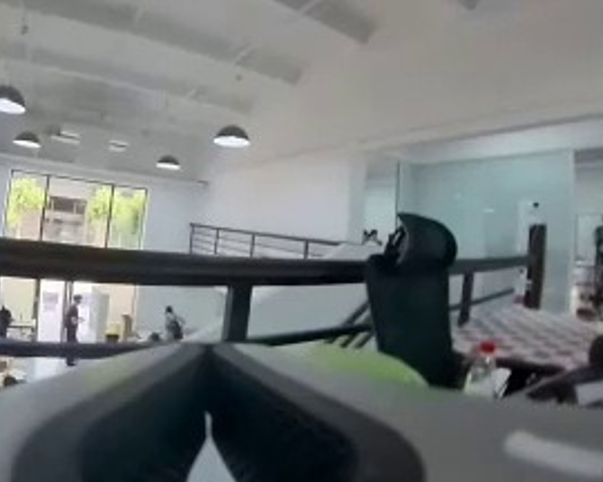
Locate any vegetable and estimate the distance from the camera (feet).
I can't spot any vegetable.
At which pixel can you see a railing, and how far away, in feet?
(32, 255), 1.7 feet
